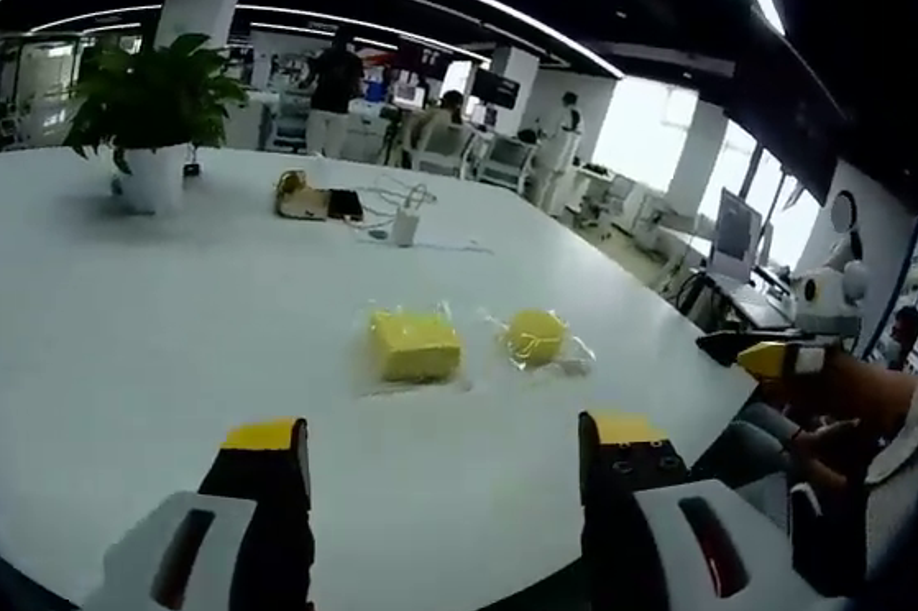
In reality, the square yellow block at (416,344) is 0.091 m wide.
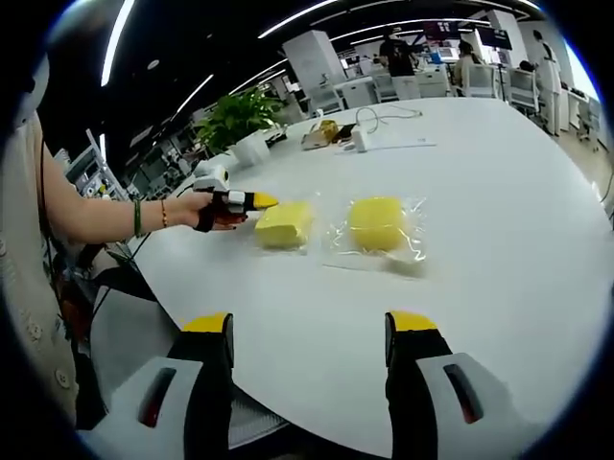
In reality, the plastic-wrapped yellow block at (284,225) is 0.097 m wide.
